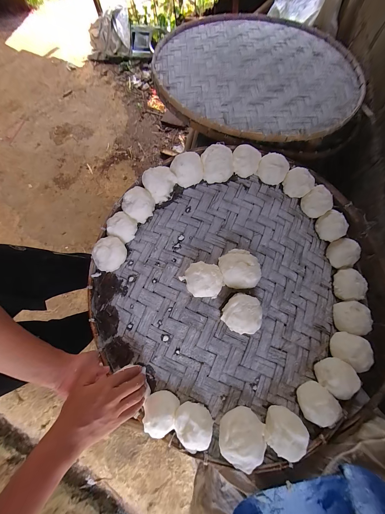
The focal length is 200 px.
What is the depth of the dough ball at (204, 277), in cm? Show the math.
Opposite edges: (178, 278), (223, 278)
True size ≈ 10.1 cm
Apparent size = 223 - 178 = 45 px
Distance from the camera = focal length * true size / apparent size = 200 * 10.1 / 45 = 44.9 cm
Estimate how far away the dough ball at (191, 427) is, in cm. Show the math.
Opposite edges: (193, 402), (193, 453)
True size ≈ 10.0 cm
Apparent size = 453 - 402 = 51 px
Distance from the camera = focal length * true size / apparent size = 200 * 10.0 / 51 = 39.2 cm
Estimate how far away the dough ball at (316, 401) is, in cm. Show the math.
Opposite edges: (299, 386), (336, 423)
True size ≈ 10.7 cm
Apparent size = sqrt((336 - 299)^2 + (423 - 386)^2) = 52 px
Distance from the camera = focal length * true size / apparent size = 200 * 10.7 / 52 = 41.2 cm
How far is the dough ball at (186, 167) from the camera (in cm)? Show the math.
Opposite edges: (186, 151), (186, 188)
True size ≈ 9.9 cm
Apparent size = 188 - 151 = 37 px
Distance from the camera = focal length * true size / apparent size = 200 * 9.9 / 37 = 53.5 cm
